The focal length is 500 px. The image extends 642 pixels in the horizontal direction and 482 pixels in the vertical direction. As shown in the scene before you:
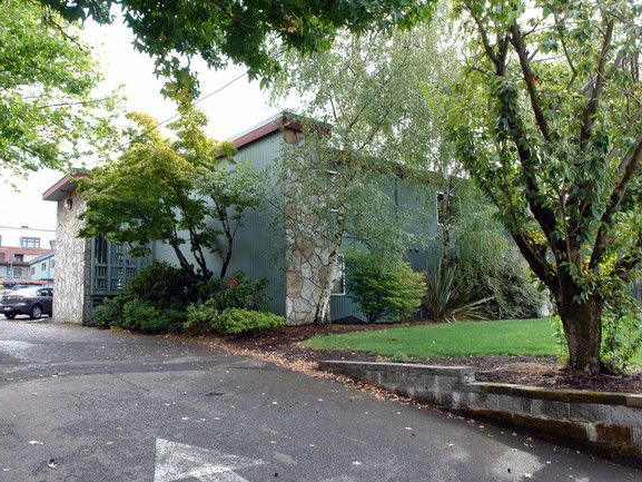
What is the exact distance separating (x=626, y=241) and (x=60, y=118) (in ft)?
48.8

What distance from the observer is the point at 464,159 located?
6.07m

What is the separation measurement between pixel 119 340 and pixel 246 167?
16.9 feet

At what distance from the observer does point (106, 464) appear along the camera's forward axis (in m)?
3.78

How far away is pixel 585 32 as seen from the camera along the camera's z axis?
5.01 metres

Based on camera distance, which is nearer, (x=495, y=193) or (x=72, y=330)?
(x=495, y=193)

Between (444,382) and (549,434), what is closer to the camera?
(549,434)

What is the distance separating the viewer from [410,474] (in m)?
4.03

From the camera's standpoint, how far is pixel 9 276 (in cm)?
6533

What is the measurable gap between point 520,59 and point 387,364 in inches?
160

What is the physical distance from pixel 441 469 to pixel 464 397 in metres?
1.65

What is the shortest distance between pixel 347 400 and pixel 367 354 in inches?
78.4

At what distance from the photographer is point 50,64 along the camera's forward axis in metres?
12.4

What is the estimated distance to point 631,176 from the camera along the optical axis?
5.43 m

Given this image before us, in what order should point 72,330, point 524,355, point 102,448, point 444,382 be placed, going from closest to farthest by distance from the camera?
point 102,448 → point 444,382 → point 524,355 → point 72,330

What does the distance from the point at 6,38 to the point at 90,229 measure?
15.4 feet

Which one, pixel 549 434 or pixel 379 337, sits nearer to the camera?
pixel 549 434

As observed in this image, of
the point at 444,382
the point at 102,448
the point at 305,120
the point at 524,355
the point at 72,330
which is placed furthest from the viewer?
the point at 72,330

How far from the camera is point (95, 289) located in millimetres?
16349

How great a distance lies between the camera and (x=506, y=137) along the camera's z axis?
5.59 metres

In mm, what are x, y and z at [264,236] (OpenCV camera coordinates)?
(-1539, -121, 13531)

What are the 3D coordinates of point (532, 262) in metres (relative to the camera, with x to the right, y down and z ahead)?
(2.55, 0.25, 6.04)

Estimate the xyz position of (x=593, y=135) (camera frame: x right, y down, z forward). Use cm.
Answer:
(291, -113, 535)
